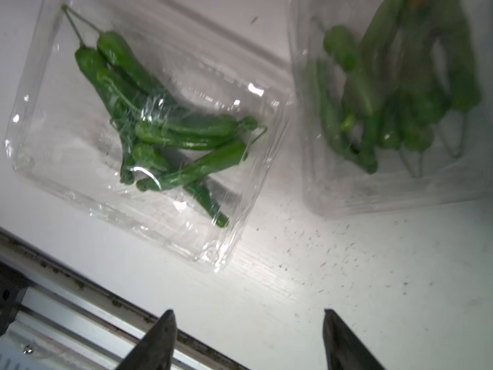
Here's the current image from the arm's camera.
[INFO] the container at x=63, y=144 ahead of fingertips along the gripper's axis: 0.148 m.
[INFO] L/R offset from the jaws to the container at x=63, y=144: Left 0.183 m.
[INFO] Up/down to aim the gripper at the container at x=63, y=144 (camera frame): Up.
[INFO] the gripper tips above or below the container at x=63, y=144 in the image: Below.
